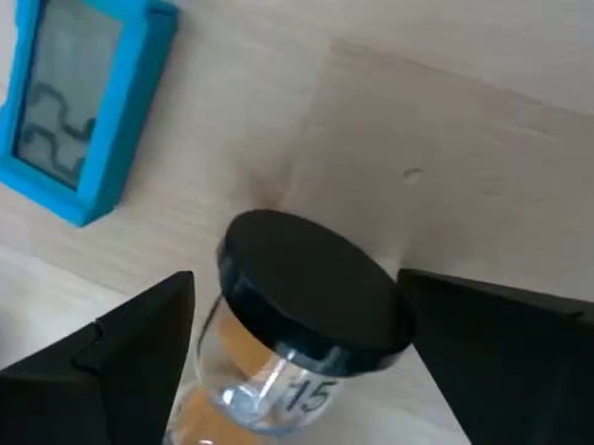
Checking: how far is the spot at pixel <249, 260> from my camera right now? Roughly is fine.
85 millimeters.
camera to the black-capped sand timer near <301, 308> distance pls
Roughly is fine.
79 millimeters.
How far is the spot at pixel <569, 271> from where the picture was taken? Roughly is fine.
104 millimeters.
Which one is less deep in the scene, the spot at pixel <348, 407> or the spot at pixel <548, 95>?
The spot at pixel <548, 95>.
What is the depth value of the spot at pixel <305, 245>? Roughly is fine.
100 millimeters.
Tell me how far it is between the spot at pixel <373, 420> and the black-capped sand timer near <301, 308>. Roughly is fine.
74 millimeters.
